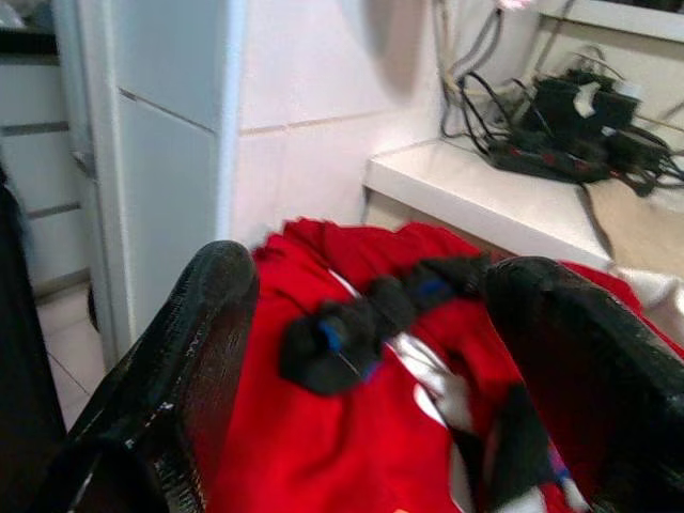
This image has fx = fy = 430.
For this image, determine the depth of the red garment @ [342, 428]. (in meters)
0.225
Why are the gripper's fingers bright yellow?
They aren't; they're black.
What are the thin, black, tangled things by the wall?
Electrical cables
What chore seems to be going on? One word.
Laundry
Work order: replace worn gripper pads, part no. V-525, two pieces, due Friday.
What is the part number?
V-525
